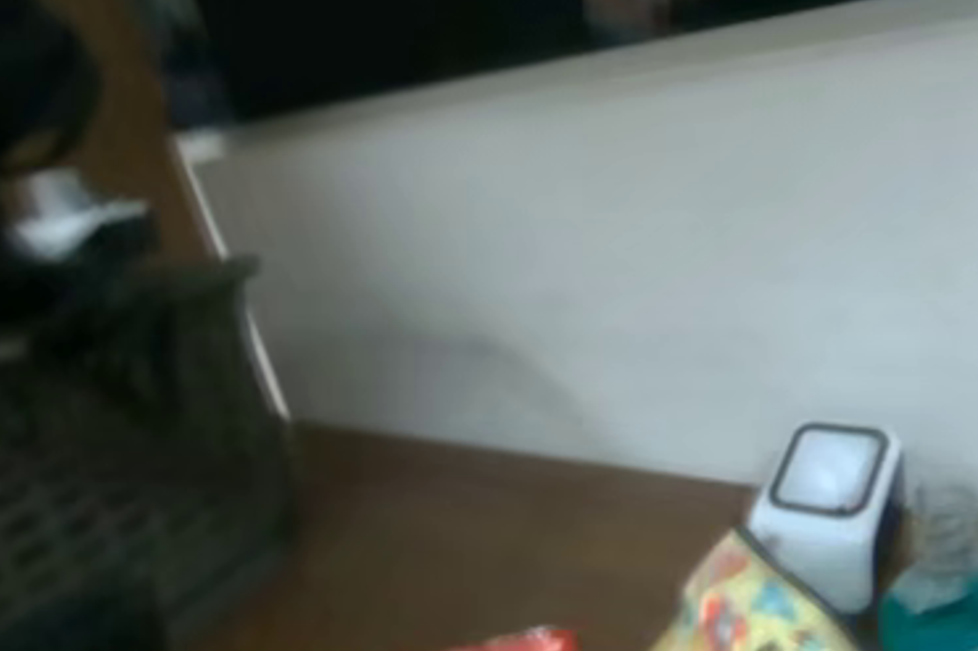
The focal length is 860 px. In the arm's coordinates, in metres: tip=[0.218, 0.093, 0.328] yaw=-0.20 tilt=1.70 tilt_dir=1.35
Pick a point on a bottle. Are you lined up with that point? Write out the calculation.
Bottle: pixel (947, 594)
Going straight down, the gripper lands: below the picture
Error right in the picture ~ 0.125 m
Error up in the picture ~ 0.245 m
Picture right, in the arm's axes = (cos(yaw), sin(yaw)) = (cos(-0.20), sin(-0.20)) = (0.980, -0.199)
Picture up, in the arm's axes = (-sin(yaw), cos(yaw)) = (0.199, 0.980)
Move = error right * picture right + error up * picture up = 0.125 * (0.980, -0.199) + 0.245 * (0.199, 0.980) = (0.171, 0.215) m
New position = tip + move = (0.218, 0.093) + (0.171, 0.215) = (0.389, 0.308) m
Distance to move = sqrt(0.171**2 + 0.215**2) = 0.275 m
Lined up (within 0.02 m)? 0.275 >= 0.02, so no
